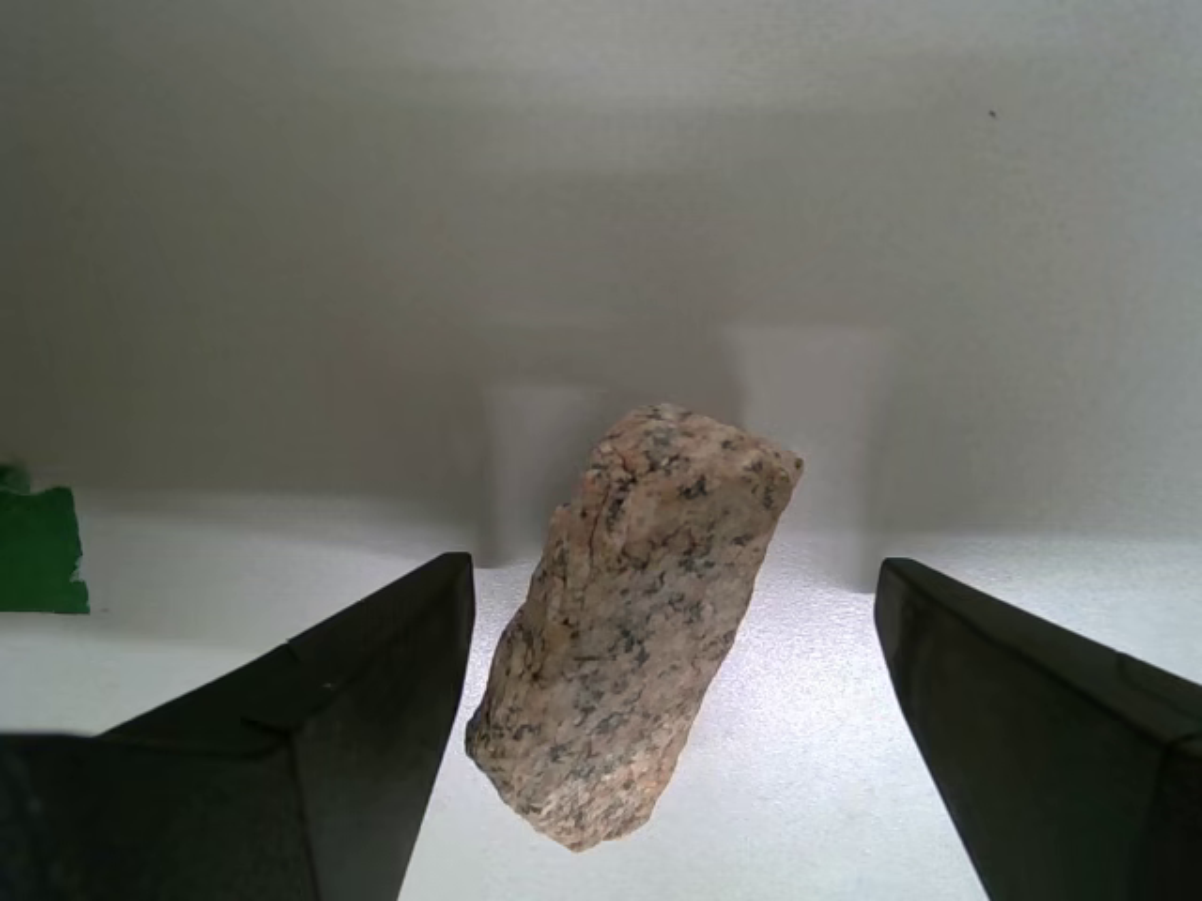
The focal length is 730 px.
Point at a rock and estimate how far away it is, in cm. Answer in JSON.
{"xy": [611, 652], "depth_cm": 8.2}
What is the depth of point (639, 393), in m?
0.10
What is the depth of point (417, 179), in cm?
9.7
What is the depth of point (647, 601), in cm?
8.0
